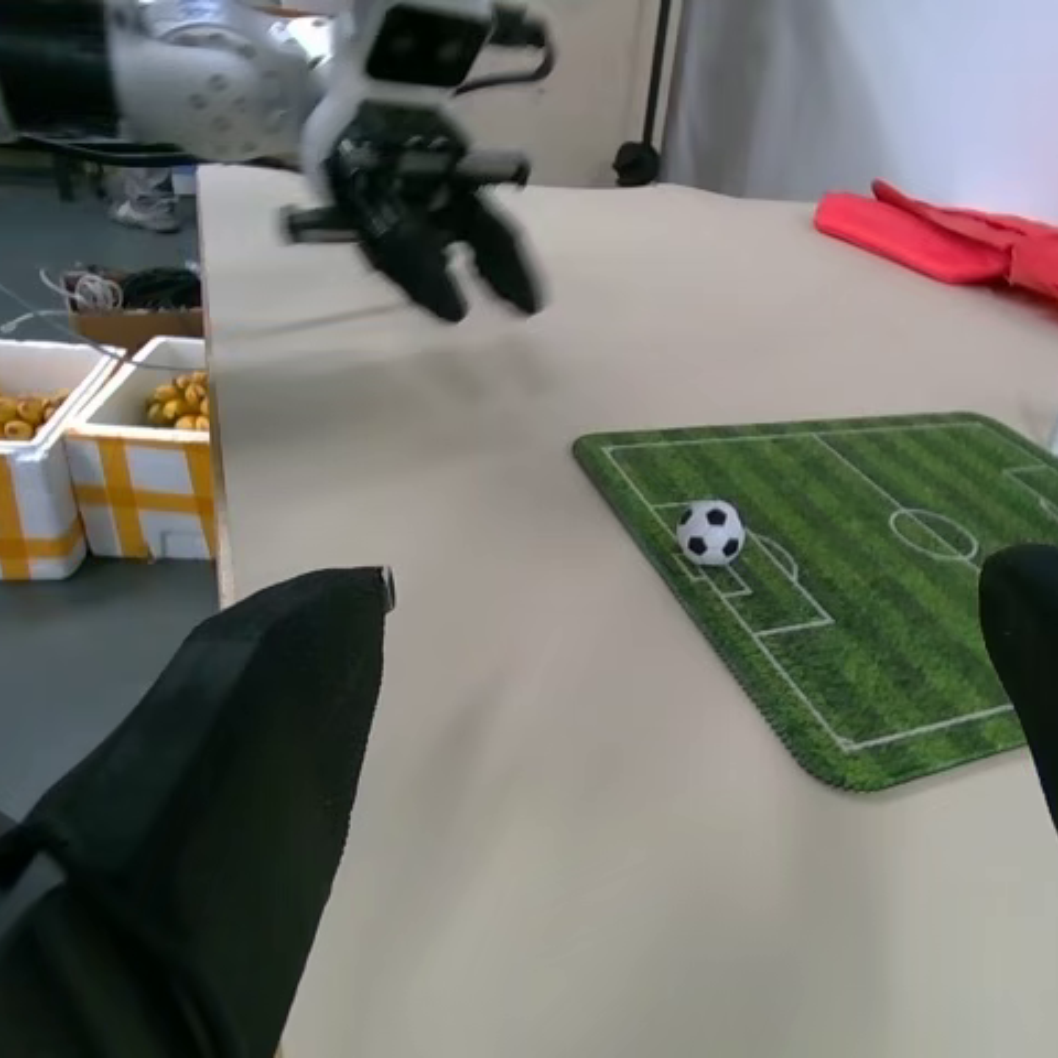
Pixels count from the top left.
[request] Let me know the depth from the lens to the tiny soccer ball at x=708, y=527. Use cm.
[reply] approx. 28.8 cm
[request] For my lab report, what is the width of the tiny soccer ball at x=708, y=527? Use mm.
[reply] approx. 22 mm
